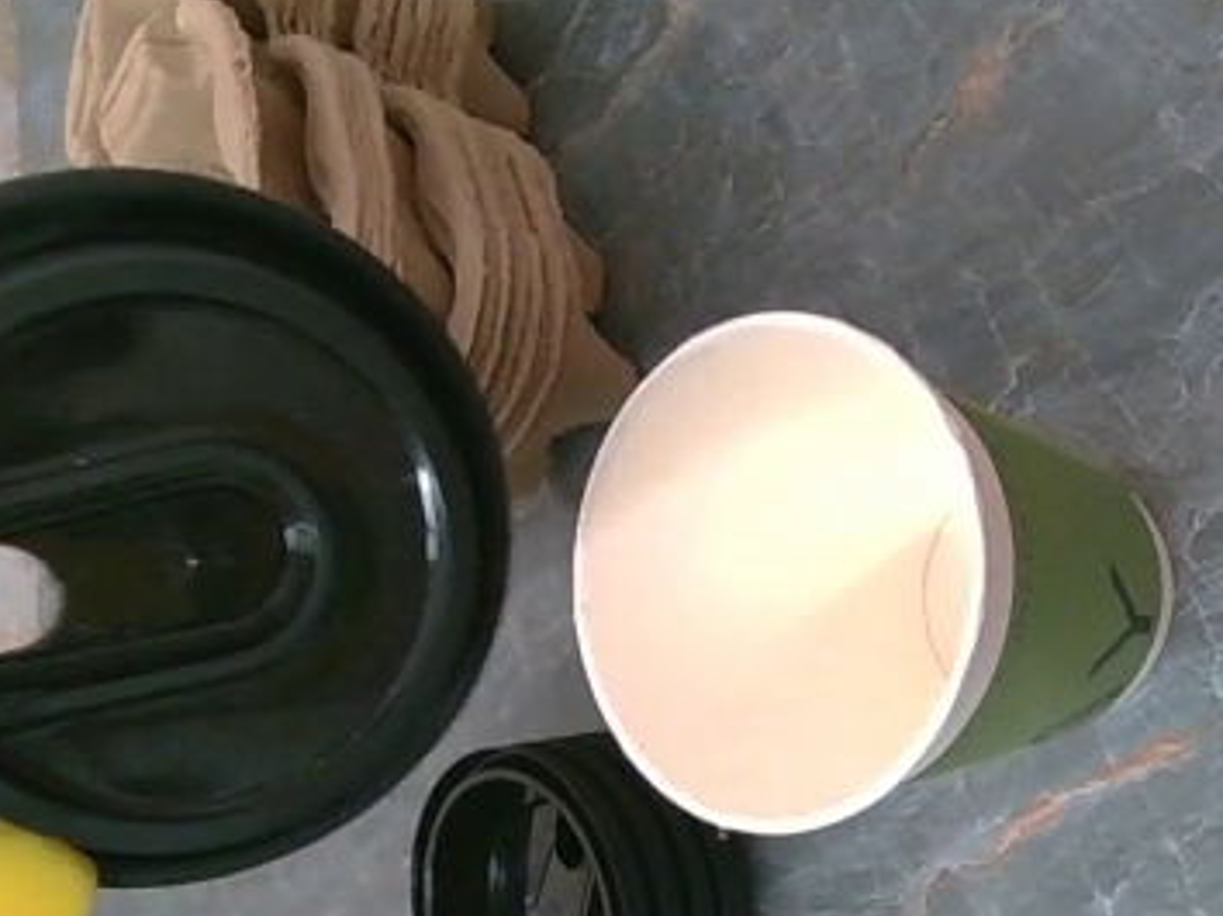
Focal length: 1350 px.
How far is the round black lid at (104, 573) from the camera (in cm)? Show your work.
Actual size ≈ 8.1 cm
Edge pixels: (29, 828), (219, 185)
Apparent size = sqrt((219 - 29)^2 + (828 - 185)^2) = 670 px
Depth = focal length * actual size / apparent size = 1350 * 8.1 / 670 = 16.3 cm
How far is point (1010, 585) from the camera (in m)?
0.21
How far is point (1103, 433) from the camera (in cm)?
30.7
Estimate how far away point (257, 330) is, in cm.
16.3
